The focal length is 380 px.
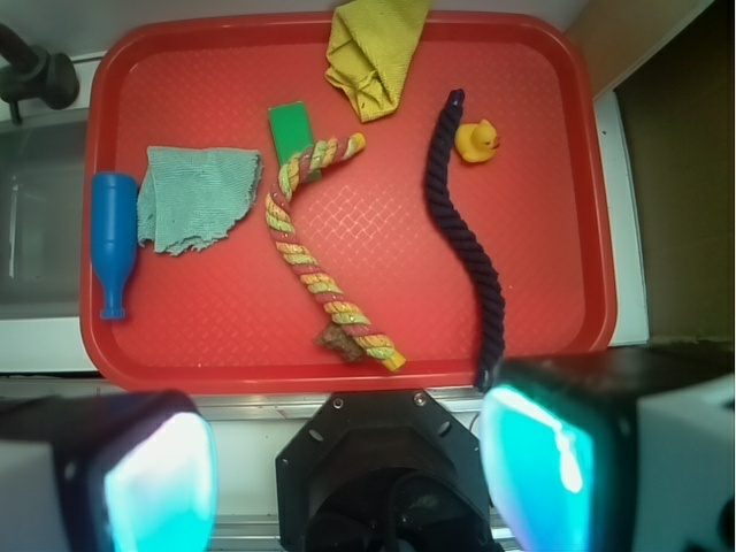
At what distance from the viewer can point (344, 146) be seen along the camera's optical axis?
0.277 m

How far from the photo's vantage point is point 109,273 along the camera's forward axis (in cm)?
26.7

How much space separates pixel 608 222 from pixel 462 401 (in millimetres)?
181

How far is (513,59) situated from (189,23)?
27.5cm

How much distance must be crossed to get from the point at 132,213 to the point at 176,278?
0.194 ft

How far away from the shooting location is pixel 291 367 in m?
0.283

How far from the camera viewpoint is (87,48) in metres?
0.314

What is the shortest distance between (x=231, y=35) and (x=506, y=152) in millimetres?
246

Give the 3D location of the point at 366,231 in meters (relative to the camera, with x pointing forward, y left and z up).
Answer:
(0.295, -0.013, 0.039)

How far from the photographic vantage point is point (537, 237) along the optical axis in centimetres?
29.7

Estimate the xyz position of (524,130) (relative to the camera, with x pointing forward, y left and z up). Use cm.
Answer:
(30.6, -14.5, 12.5)

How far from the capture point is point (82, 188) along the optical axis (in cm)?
29.6

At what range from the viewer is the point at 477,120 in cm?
30.6

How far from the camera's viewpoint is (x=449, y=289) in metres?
0.292

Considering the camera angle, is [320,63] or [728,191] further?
[320,63]

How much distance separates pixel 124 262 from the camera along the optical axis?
272 mm

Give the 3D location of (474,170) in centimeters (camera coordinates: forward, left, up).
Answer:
(30.1, -10.0, 8.9)

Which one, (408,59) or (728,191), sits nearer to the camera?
(728,191)

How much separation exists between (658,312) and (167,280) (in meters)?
0.392

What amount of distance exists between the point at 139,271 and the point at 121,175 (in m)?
0.074
